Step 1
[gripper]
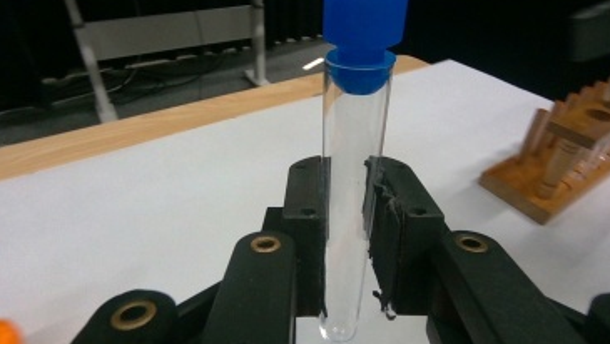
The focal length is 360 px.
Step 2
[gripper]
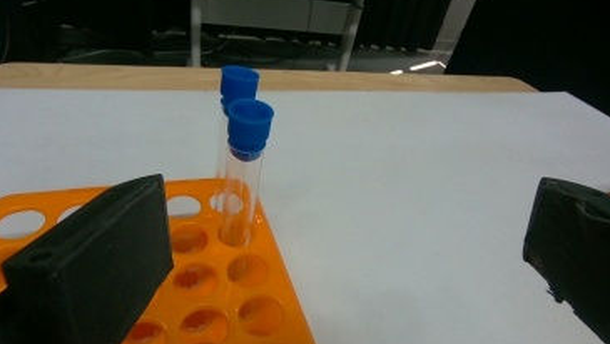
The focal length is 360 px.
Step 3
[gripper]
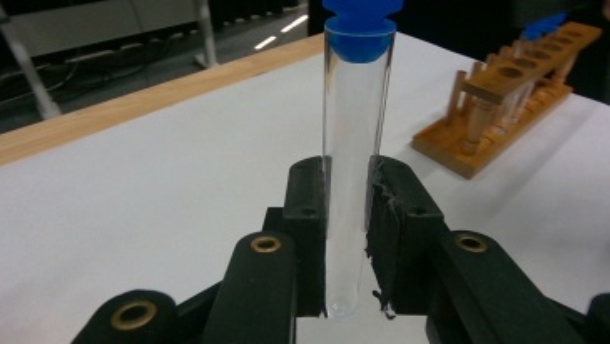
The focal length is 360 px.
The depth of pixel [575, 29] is 386 millimeters.
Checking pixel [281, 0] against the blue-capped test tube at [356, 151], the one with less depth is the blue-capped test tube at [356, 151].
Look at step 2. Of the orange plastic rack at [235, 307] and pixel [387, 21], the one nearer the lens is the orange plastic rack at [235, 307].
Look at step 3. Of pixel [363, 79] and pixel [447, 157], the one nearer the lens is pixel [363, 79].
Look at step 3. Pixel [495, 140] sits 349 millimeters from the camera.
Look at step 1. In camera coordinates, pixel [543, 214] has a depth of 298 millimeters.
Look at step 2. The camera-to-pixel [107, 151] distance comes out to 277 millimeters.
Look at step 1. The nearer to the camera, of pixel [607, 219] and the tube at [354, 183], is the tube at [354, 183].
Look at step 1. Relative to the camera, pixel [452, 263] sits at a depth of 64 millimeters.
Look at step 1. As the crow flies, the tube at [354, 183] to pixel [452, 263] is 24 millimeters.
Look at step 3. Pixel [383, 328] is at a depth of 222 millimeters.
